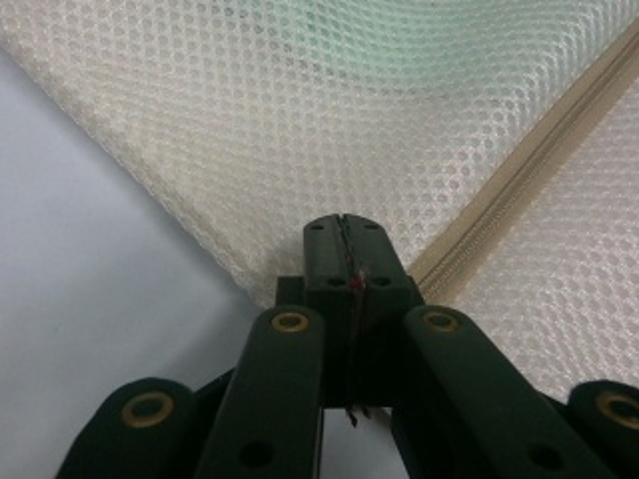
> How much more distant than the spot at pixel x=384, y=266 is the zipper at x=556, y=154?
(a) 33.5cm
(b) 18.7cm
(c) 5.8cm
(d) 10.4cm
(c) 5.8cm
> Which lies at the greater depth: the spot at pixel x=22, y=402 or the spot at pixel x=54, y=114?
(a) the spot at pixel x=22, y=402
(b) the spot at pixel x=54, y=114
(b) the spot at pixel x=54, y=114
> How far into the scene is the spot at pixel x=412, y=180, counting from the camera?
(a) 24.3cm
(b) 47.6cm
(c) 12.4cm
(c) 12.4cm
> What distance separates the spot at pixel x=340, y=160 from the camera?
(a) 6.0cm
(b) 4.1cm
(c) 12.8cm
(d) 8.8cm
(c) 12.8cm
